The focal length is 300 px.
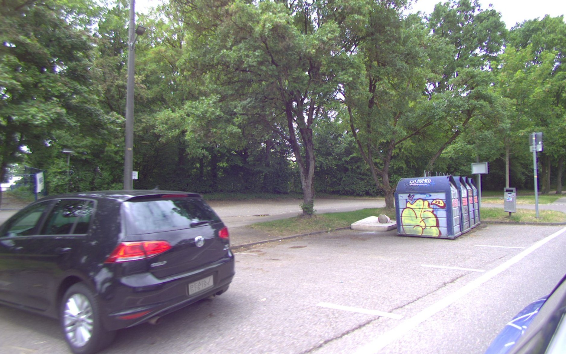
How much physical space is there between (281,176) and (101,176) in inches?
562

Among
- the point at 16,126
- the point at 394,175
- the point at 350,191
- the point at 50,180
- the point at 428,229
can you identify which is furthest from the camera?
the point at 350,191

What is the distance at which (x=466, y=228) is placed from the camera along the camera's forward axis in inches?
347

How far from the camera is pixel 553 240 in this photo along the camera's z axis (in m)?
7.31

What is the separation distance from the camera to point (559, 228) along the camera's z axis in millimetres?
9122

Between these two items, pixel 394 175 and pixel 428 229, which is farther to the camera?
pixel 394 175

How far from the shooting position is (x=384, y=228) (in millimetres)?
10109

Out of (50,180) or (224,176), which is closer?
(50,180)

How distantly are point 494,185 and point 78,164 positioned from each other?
164 feet

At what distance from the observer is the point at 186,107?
9046 mm

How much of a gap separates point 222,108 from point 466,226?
7.92 metres

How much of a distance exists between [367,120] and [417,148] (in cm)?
1699

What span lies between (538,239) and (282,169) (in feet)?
76.4

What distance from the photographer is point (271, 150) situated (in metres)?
31.4

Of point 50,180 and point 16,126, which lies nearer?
point 16,126

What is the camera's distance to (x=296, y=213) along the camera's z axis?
572 inches

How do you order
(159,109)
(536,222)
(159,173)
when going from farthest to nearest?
(159,173) > (159,109) > (536,222)

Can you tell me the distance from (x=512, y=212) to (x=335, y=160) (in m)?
17.2

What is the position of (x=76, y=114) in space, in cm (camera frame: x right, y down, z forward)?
(-705, -203, 1006)

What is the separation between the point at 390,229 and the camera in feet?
33.0

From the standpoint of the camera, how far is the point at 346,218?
1194 cm

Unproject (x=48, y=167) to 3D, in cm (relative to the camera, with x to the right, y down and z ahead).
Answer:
(-1525, -63, 1920)

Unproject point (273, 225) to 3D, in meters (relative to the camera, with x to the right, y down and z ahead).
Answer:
(-0.35, 1.62, 10.48)
